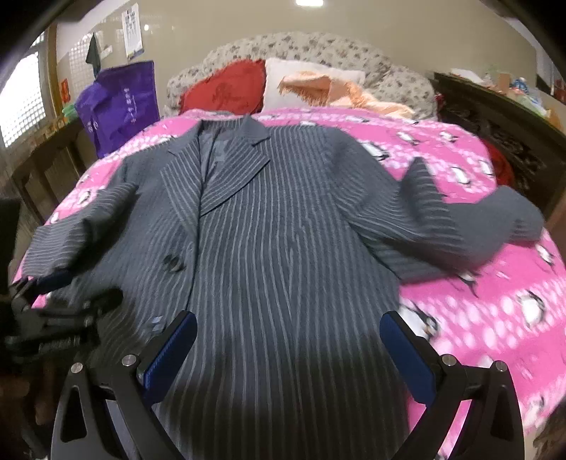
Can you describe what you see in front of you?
A dark grey garment with long sleeves and a collar is spread out in front of me on a pink and white patterned cover. Behind it are some cushions and an orange cloth against a patterned headrest, and a purple bag hangs to the left. My black gripper fingers show at the bottom of the view.
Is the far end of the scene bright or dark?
Fairly bright
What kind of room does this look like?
A bedroom
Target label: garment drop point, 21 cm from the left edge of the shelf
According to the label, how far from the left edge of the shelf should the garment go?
The garment should go 21 cm from the left edge of the shelf.
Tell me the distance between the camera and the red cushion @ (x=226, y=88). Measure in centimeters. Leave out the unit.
67.9
